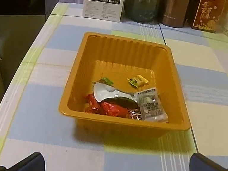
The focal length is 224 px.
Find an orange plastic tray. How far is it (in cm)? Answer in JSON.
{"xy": [123, 47], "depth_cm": 53.4}
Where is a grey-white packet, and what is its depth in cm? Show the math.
Position in the image: (151, 104)
Edge pixels: (140, 110), (160, 103)
Span in pixels = √((160 − 140)² + (110 − 103)²) = 21 px
True span ≈ 4.1 cm
Distance = focal length × true span ÷ span in pixels = 224 × 4.1 ÷ 21 = 43.7 cm
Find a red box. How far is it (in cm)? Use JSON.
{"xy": [207, 9], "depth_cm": 73.2}
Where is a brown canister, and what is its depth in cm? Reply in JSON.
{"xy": [176, 0], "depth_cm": 71.1}
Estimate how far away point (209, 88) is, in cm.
54.5
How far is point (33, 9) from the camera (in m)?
0.885
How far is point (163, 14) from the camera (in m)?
0.763
